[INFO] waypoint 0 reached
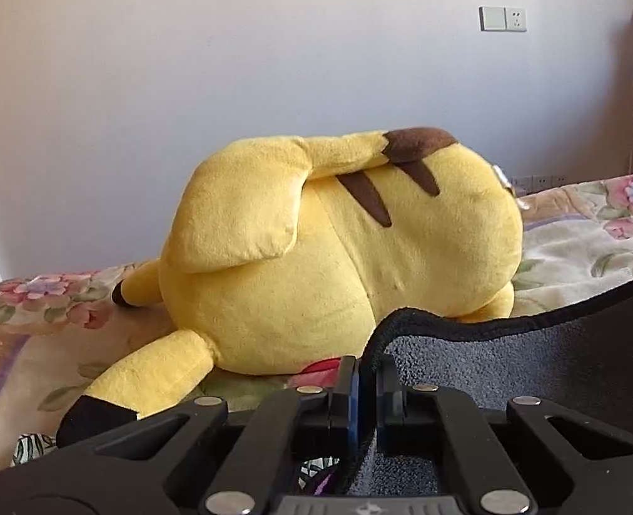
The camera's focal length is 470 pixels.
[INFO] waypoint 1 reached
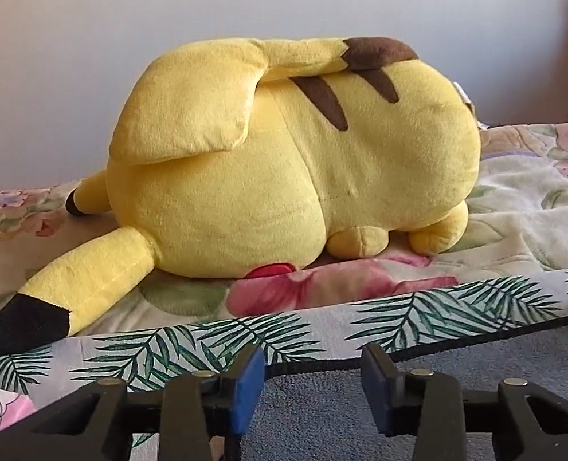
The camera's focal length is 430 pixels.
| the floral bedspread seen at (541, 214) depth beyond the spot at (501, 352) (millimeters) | 215 |
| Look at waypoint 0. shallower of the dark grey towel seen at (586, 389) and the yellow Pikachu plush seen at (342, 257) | dark grey towel |
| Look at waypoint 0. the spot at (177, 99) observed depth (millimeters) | 1319 |
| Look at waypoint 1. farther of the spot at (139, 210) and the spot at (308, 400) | spot at (139, 210) |
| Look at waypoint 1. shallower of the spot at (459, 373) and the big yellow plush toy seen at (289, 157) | spot at (459, 373) |
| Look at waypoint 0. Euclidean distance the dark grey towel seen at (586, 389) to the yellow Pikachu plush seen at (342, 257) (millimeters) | 284 |
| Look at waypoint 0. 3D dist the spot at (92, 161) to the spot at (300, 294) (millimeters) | 1233 |
